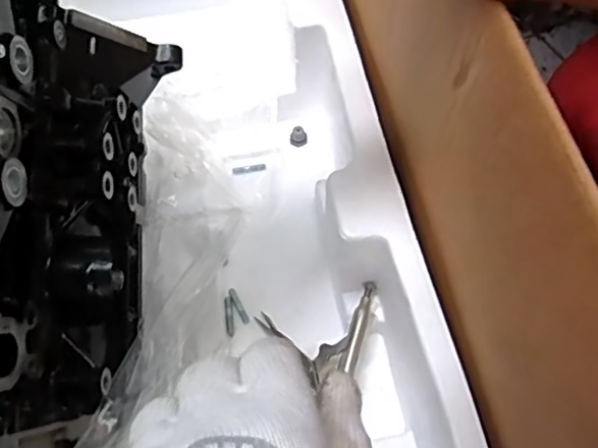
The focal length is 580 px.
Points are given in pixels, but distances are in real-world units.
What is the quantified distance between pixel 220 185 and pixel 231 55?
180 millimetres

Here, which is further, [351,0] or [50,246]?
[351,0]

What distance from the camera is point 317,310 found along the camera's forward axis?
0.66 metres

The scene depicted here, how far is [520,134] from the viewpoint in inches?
12.97

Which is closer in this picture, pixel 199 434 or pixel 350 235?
pixel 199 434

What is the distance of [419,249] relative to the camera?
521 millimetres

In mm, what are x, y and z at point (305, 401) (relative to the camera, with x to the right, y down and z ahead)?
(2, 63, 209)

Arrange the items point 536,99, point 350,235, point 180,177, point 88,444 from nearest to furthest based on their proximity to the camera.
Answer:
point 536,99
point 88,444
point 350,235
point 180,177

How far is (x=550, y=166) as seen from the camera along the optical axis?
302 millimetres

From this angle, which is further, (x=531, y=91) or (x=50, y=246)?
(x=50, y=246)

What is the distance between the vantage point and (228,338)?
0.65 metres

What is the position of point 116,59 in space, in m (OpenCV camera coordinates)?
(-0.172, -0.155, 0.546)

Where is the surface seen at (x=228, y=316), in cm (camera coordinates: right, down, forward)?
(-7.9, 10.4, 66.1)

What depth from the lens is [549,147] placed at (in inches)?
11.84

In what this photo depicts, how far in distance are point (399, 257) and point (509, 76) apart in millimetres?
221

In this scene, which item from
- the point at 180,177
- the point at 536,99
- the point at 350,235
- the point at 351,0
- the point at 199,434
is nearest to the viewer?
the point at 199,434

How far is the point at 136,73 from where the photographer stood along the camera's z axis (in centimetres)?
55.9

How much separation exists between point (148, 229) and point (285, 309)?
184 mm

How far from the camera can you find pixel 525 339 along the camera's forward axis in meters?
0.35

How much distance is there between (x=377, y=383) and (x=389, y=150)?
0.784ft

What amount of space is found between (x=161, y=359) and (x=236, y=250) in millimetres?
212

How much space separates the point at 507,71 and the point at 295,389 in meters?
0.22

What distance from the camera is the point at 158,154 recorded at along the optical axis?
74.4 centimetres
